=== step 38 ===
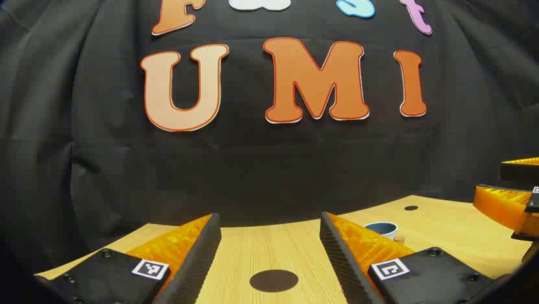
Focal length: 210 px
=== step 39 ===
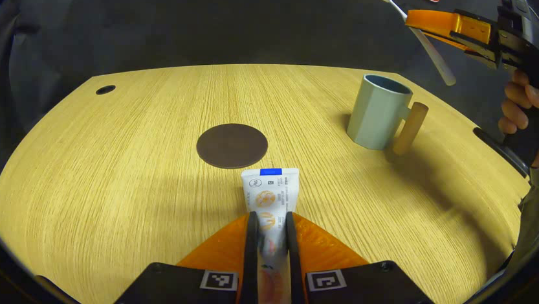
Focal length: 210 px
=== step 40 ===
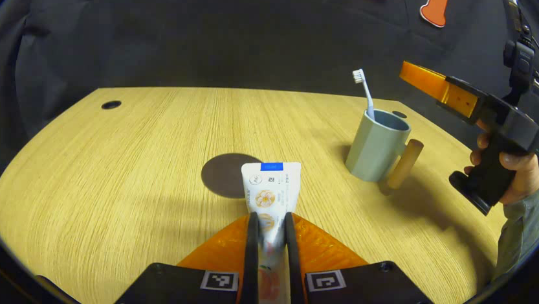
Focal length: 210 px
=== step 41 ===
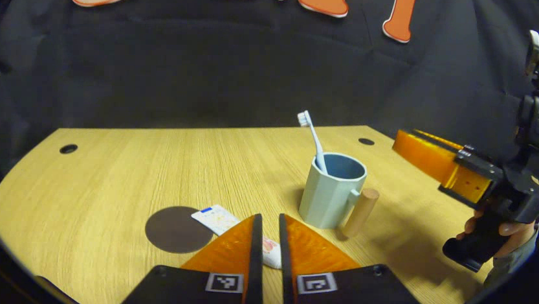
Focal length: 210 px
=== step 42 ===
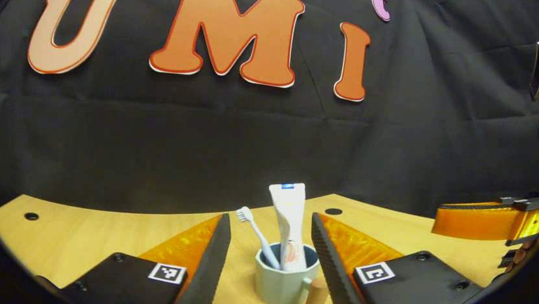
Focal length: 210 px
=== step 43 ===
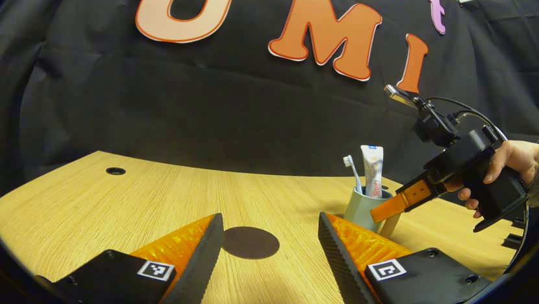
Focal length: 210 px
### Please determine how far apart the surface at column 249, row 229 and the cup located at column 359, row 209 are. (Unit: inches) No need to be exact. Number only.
8

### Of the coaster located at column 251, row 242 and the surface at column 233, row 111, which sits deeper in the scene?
surface at column 233, row 111

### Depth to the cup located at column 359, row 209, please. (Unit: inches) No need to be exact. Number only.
14

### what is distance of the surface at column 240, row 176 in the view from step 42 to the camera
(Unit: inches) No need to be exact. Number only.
22

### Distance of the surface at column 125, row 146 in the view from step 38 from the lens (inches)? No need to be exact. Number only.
25

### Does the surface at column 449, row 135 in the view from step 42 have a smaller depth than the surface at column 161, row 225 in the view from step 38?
no

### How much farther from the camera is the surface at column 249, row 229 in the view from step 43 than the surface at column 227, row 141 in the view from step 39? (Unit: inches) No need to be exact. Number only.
4

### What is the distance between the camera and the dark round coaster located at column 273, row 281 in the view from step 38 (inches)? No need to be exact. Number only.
14

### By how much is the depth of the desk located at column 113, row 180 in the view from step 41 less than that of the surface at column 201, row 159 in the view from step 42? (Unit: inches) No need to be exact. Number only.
7

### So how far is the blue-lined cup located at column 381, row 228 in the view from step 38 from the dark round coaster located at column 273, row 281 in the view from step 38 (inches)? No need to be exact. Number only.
10

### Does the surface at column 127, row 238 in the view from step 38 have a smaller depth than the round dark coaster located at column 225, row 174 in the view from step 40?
no

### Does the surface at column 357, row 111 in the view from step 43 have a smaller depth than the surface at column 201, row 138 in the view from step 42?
no

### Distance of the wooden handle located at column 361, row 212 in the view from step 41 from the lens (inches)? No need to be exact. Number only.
9

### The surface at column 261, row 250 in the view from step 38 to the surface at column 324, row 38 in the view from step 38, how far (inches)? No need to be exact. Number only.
32

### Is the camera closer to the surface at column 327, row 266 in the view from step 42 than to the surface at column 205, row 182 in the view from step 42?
yes

